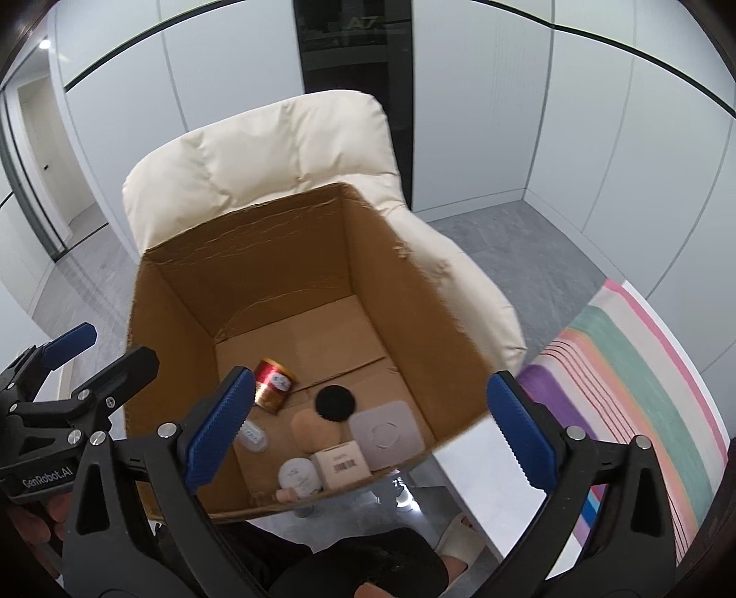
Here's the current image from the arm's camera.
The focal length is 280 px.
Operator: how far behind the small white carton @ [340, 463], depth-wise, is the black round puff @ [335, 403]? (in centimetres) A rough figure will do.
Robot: approximately 7 cm
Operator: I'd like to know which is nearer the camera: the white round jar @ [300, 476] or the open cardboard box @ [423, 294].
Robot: the open cardboard box
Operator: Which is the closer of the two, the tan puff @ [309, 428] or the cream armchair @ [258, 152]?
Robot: the tan puff
